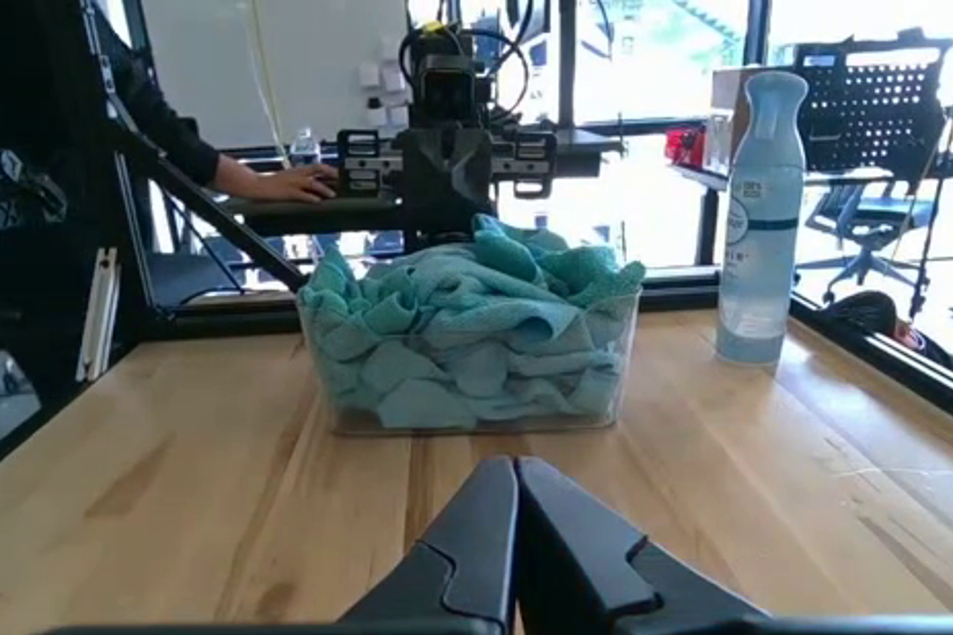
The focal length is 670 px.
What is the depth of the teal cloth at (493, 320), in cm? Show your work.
True size ≈ 23.9 cm
Edge pixels: (308, 338), (633, 307)
Size in pixels = √((633 − 308)² + (338 − 307)²) = 326 px
Depth = focal length × true size / size in pixels = 670 × 23.9 / 326 = 49.1 cm
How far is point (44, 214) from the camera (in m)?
0.781
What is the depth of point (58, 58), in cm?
64.0
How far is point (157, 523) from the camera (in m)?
0.423
